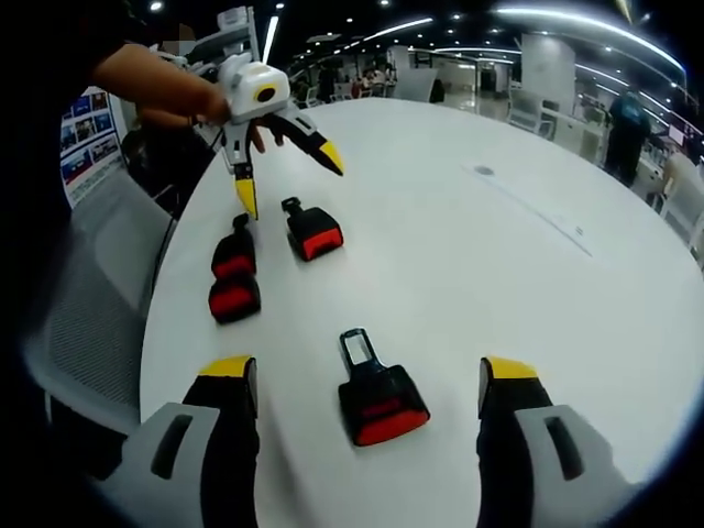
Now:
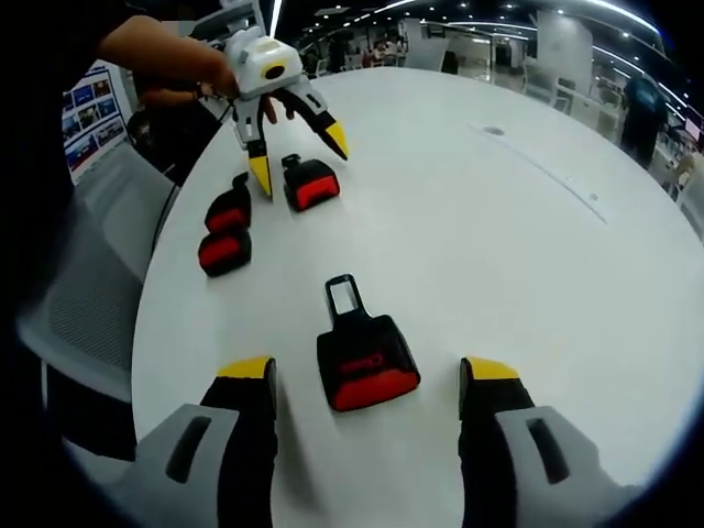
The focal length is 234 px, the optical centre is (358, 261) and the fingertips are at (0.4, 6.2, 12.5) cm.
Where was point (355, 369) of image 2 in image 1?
[375, 413]
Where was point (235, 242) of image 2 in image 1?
[246, 292]
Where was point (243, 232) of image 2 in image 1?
[250, 280]
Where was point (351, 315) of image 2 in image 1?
[366, 365]
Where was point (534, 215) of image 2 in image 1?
[523, 259]
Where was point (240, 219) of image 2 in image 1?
[246, 266]
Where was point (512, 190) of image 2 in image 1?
[502, 236]
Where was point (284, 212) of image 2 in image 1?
[289, 261]
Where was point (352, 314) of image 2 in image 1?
[367, 364]
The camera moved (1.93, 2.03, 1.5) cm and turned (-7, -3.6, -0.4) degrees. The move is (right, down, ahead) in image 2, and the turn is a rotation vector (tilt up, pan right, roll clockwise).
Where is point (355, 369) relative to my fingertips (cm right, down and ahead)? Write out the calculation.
Match in image 1: (375, 413)
Lens distortion: too large to triangulate
Depth: about 10.2 cm
Right of the camera: about -0.1 cm
Down from the camera: about 5.1 cm
Offset = (right, down, depth) - fingertips = (-0.1, 5.1, 10.2) - (0.4, 6.2, 12.5) = (-0.5, -1.1, -2.3) cm
Between the fingers? maybe
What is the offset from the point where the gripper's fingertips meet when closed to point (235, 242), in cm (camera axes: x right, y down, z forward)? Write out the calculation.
Match in image 1: (246, 292)
Lens distortion: too large to triangulate
Depth: about 18.6 cm
Right of the camera: about -10.8 cm
Down from the camera: about -1.7 cm
Offset = (right, down, depth) - fingertips = (-10.8, -1.7, 18.6) - (0.4, 6.2, 12.5) = (-11.2, -7.9, 6.1) cm
Between the fingers? no
